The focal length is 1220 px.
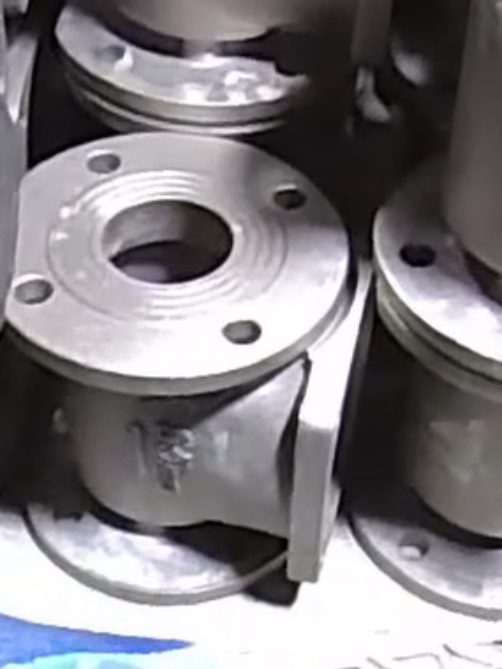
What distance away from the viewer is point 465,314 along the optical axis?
56.0 centimetres

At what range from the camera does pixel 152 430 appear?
2.055 ft

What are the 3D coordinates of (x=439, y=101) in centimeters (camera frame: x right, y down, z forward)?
(10.5, -13.0, 67.7)

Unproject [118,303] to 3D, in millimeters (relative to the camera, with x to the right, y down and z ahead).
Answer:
(-62, -14, 583)

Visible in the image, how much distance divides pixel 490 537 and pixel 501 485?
0.204ft

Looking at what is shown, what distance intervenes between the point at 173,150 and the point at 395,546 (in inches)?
10.27

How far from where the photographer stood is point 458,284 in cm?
57.2

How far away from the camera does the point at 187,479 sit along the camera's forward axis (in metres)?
0.628

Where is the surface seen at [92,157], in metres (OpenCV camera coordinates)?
(-0.083, -0.093, 0.655)

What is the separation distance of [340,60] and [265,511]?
0.830 ft

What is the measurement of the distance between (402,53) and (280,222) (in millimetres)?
142

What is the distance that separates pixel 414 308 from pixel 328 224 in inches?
3.41

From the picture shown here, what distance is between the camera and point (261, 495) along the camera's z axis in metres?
0.614

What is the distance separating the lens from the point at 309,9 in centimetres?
65.5

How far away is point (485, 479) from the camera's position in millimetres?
650

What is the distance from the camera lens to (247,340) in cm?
57.3

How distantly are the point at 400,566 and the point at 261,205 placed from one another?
230 mm

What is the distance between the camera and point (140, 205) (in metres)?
0.639
